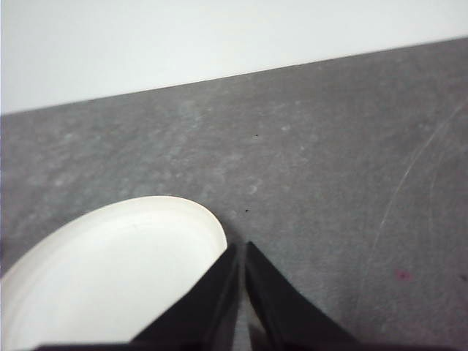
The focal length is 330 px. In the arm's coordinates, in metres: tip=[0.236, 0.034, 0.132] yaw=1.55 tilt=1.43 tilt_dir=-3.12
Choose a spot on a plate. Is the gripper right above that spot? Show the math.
Plate: pixel (118, 274)
Where the gripper would land: below the picture
Error right in the picture ≈ -0.145 m
Error up in the picture ≈ 0.121 m
Picture right, in the arm's axes = (cos(yaw), sin(yaw)) = (cos(1.55), sin(1.55)) = (0.021, 1.000)
Picture up, in the arm's axes = (-sin(yaw), cos(yaw)) = (-1.000, 0.021)
Move = error right · picture right + error up · picture up = -0.145 · (0.021, 1.000) + 0.121 · (-1.000, 0.021) = (-0.124, -0.142) m
Goal = tip + move = (0.236, 0.034) + (-0.124, -0.142) = (0.112, -0.108) m
Length of the move = √((-0.124)² + (-0.142)²) = 0.189 m
Lined up (within 0.02 m)? 0.189 ≥ 0.02, so no
